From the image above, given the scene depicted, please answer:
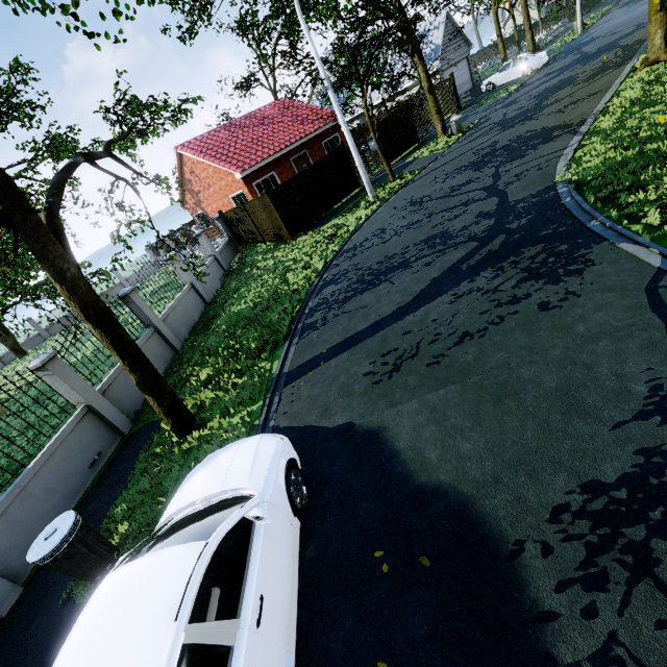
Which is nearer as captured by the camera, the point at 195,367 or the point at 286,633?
the point at 286,633

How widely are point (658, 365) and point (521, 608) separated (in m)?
3.02

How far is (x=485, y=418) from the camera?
4203 millimetres

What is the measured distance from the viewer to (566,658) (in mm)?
2398

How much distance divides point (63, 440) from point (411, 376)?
731cm

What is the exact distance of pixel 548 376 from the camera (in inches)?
168

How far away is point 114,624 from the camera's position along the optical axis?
2600 millimetres

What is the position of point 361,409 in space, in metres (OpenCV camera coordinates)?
(0.44, 1.21, 5.35)

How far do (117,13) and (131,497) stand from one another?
8.30 m

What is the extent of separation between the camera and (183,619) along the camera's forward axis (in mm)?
2428

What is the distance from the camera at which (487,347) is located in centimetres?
515

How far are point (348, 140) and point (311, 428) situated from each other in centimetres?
1336

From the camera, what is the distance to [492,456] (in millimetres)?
3779

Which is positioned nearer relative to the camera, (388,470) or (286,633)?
(286,633)

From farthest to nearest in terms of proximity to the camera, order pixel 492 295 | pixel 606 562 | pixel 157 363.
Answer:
pixel 157 363 > pixel 492 295 > pixel 606 562

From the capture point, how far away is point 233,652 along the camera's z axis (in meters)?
2.51

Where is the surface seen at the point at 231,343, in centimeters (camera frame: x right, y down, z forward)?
(-292, 28, 958)

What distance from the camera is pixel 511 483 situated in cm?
348

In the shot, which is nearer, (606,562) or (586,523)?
(606,562)

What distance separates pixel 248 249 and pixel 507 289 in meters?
15.5

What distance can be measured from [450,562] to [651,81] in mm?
16361

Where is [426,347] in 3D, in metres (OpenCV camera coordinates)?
(1.62, 0.24, 5.80)

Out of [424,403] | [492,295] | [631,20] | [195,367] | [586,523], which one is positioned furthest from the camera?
[631,20]
